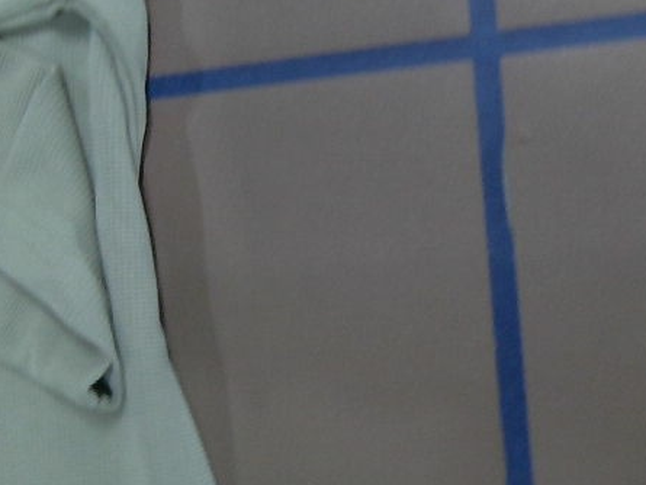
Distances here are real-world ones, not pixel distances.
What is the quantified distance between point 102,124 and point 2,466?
0.483ft

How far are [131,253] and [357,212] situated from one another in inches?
3.53

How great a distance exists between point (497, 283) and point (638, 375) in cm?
5.8

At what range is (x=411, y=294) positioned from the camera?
0.821ft

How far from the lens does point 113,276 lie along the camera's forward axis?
0.884 feet

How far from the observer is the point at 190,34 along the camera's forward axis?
0.924ft

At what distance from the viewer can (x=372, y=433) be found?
249mm

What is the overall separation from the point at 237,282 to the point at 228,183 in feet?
0.130

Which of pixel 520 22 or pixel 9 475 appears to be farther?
pixel 9 475

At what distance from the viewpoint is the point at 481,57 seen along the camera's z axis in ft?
0.824

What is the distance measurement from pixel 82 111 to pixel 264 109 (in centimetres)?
7.7

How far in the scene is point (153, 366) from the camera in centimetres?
26.1

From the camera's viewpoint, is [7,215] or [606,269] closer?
[606,269]

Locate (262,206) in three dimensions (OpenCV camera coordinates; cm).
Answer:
(-2.4, -1.4, 26.8)

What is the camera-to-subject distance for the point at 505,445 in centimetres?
23.7

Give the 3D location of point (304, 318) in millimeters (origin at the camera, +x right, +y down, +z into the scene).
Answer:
(-7, 30, 260)

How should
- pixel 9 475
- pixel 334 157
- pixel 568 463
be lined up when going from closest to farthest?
pixel 568 463
pixel 334 157
pixel 9 475

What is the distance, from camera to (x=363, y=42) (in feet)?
0.864

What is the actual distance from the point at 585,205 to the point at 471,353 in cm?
6.8

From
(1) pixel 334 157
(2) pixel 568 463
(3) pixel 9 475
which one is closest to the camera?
(2) pixel 568 463

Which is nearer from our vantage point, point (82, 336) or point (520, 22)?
point (520, 22)

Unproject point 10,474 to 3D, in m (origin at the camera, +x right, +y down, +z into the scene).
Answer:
(-0.129, 0.096, 0.283)

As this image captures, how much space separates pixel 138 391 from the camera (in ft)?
0.870
